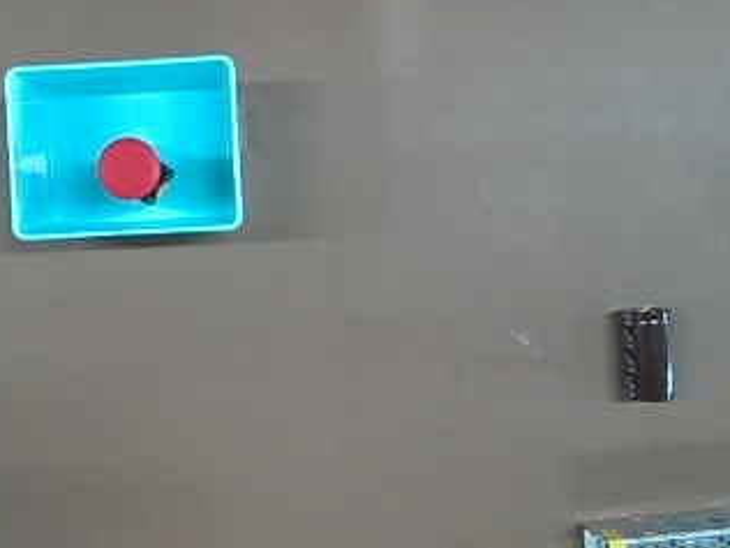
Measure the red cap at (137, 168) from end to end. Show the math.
Actual size ≈ 3.9 cm
Endpoints: (98, 168), (162, 168)
Size in the image = 162 - 98 = 64 px
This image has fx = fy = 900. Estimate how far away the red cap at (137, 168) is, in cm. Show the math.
Distance from the camera = focal length · actual size / size in the image = 900 · 3.9 / 64 = 54.8 cm
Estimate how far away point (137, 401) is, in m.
0.627
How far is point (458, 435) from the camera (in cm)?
62.1
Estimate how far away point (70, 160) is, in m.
0.626
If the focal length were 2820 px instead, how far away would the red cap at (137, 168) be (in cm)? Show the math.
Distance from the camera = focal length · actual size / size in the image = 2820 · 3.9 / 64 = 171.8 cm
